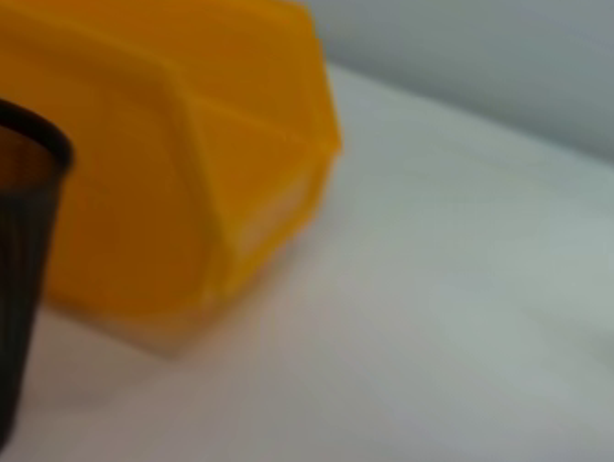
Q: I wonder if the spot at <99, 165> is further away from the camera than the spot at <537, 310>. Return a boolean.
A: false
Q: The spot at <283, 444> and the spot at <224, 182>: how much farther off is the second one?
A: approximately 13.3 cm
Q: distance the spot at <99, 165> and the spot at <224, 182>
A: approximately 13.0 cm
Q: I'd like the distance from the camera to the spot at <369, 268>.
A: approximately 57.3 cm
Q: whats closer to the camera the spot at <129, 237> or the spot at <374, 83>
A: the spot at <129, 237>
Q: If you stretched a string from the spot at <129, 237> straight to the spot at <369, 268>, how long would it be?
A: approximately 16.5 cm
